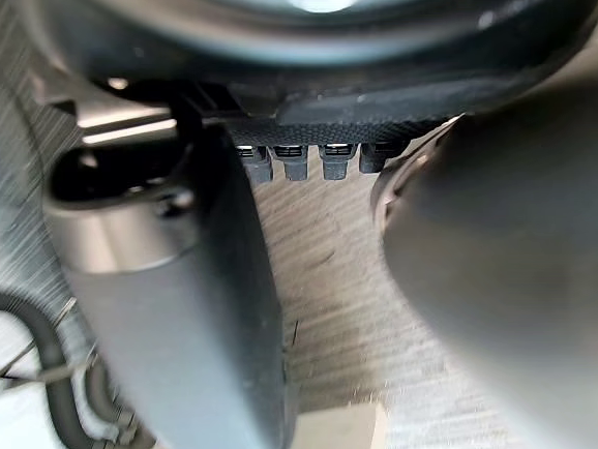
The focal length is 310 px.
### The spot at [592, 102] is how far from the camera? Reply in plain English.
The spot at [592, 102] sits about 0.083 m away.

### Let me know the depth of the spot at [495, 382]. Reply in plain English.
I'd estimate 0.094 m.

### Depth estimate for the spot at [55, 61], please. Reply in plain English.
About 0.052 m.

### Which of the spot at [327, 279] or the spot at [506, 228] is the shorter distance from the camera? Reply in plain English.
The spot at [506, 228] sits closer.

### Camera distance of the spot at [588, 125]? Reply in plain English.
Roughly 0.081 m.

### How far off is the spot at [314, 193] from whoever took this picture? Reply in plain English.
Somewhere near 0.670 m.

